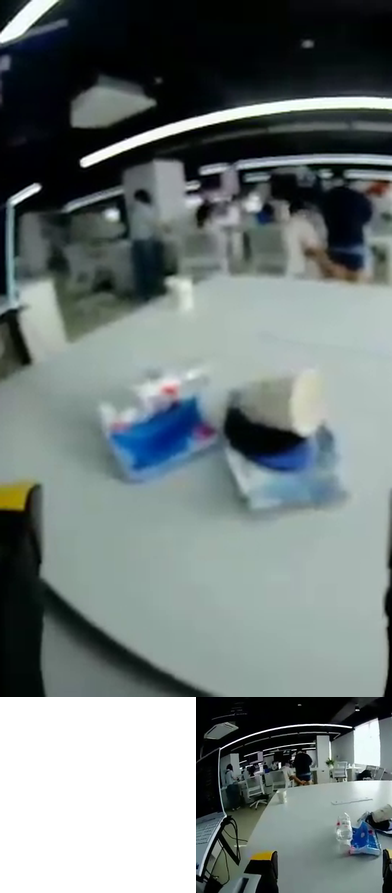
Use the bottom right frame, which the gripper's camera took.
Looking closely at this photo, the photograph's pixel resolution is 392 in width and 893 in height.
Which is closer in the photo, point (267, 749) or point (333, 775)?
point (333, 775)

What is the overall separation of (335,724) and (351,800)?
421.7 cm

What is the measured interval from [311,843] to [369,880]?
225 mm

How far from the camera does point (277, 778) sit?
101.46 inches

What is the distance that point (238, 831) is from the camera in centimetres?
197.1

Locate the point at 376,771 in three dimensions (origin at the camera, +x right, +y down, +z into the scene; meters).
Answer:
(1.905, -0.649, 1.944)

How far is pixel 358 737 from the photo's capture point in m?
3.36

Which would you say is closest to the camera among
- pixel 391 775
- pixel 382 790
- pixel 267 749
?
pixel 382 790

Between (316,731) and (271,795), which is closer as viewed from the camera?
(271,795)

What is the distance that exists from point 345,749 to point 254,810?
15.904 ft

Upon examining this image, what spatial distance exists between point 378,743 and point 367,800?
328.1 cm

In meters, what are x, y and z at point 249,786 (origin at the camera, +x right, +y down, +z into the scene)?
(-1.237, -0.246, 2.743)

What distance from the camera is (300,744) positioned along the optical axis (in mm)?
5718

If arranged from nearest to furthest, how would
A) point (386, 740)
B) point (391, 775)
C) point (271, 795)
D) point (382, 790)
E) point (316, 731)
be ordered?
1. point (382, 790)
2. point (391, 775)
3. point (386, 740)
4. point (271, 795)
5. point (316, 731)

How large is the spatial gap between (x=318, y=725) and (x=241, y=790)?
363.9 cm

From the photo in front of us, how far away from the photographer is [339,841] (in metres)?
0.30

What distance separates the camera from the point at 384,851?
66 millimetres

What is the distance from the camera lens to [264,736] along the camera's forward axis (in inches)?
187.39

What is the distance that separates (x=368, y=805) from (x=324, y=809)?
26.6cm

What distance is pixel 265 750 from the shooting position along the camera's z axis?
18.222ft

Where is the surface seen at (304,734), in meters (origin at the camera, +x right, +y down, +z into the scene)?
(0.325, -3.341, 5.235)

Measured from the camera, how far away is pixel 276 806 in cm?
71.9
